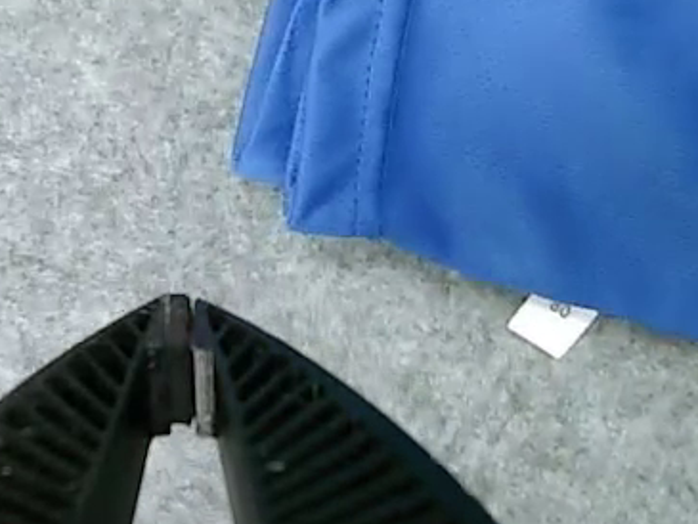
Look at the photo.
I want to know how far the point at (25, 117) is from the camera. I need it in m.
0.179 m

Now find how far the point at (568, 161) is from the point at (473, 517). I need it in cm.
10.5 cm

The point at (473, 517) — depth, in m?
0.090 m

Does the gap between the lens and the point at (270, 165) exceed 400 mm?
no

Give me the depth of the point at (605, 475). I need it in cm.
20.4 cm

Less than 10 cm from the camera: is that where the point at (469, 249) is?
no

